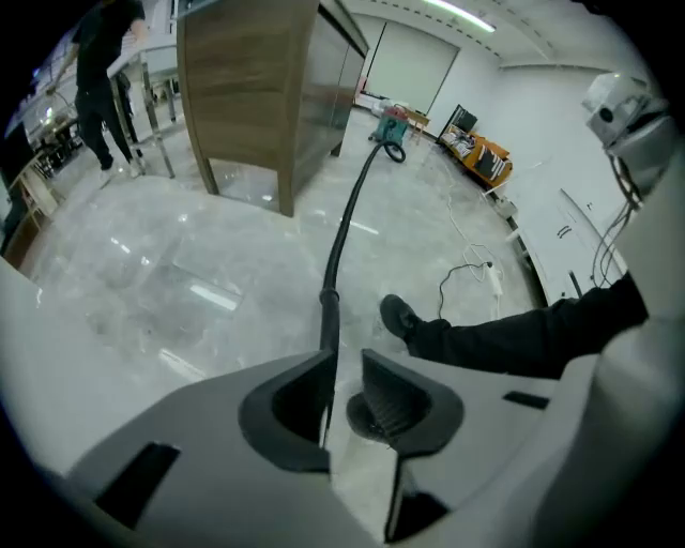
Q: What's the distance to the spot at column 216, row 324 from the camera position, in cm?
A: 36.9
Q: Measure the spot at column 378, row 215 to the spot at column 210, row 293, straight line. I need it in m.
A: 0.765
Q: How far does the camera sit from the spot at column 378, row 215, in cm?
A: 77.0
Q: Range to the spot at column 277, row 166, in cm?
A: 44.1
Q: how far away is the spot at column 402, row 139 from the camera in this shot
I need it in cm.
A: 197.2
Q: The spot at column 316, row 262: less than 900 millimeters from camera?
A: Yes.
